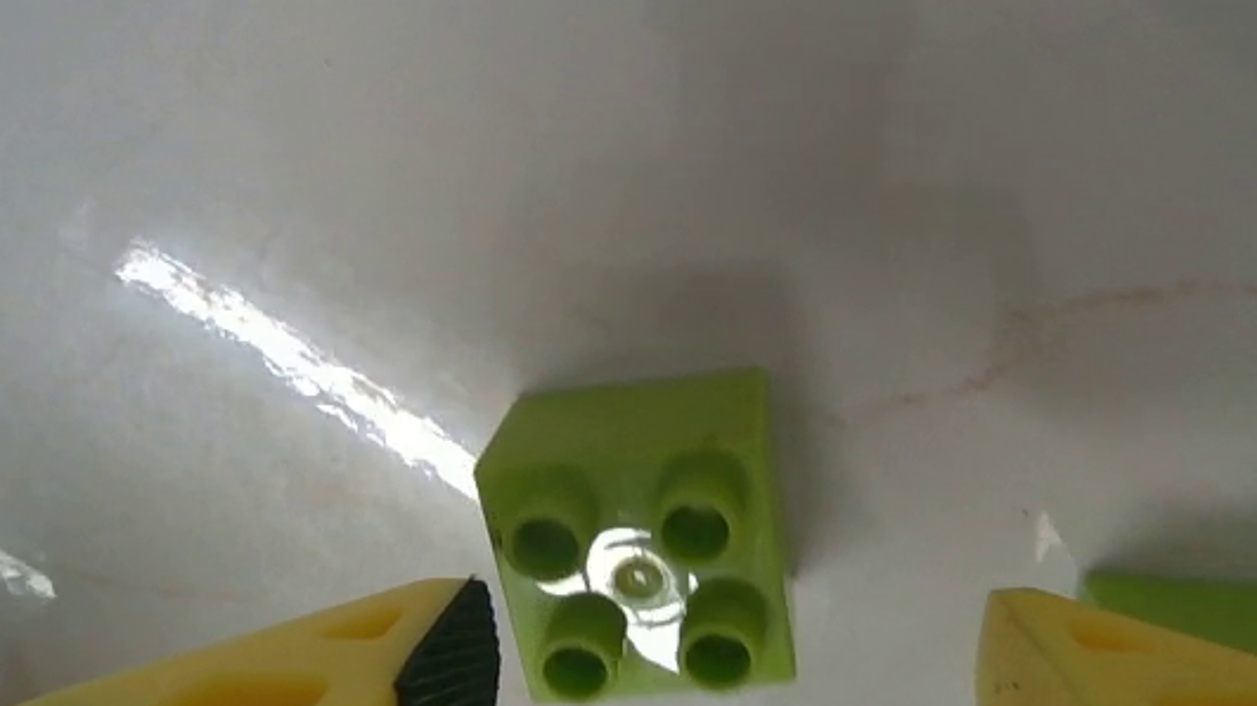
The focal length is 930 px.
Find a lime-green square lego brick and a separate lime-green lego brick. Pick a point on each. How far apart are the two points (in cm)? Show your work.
Lime-green square lego brick: pixel (609, 434), depth ≈ 10.6 cm
Separate lime-green lego brick: pixel (628, 498), depth ≈ 10.2 cm
Difference across the image ≈ 0.7 cm
Depth difference = 10.6 − 10.2 = 0.4 cm
Distance = √(difference across the image² + depth difference²) = √(0.7² + 0.4²) = 0.8 cm
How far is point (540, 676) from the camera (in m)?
0.105
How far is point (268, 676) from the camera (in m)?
0.071
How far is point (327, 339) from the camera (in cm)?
11.7
